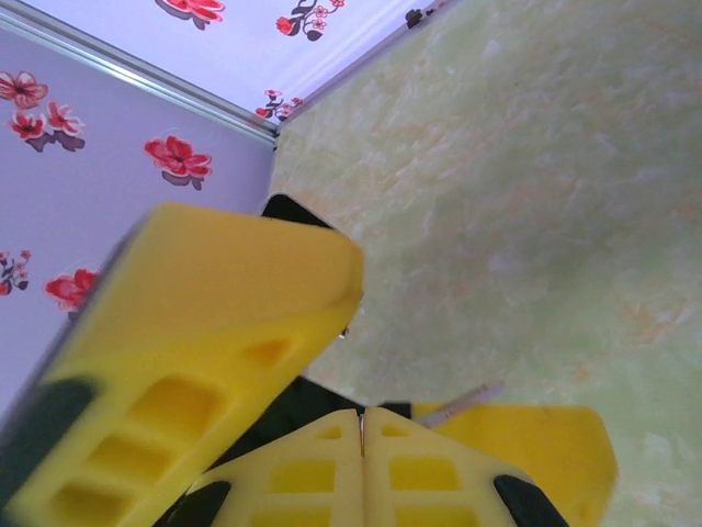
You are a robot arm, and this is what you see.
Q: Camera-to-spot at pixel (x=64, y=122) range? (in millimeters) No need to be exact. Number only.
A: 663
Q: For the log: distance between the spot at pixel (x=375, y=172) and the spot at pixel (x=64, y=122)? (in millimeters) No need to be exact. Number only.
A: 514
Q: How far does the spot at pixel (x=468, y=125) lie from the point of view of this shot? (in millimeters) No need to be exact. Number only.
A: 416
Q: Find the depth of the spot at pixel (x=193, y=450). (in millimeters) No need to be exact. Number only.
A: 63
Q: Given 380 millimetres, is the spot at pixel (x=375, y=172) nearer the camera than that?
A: No.
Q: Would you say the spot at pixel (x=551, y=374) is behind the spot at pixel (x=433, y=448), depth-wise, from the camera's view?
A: Yes.
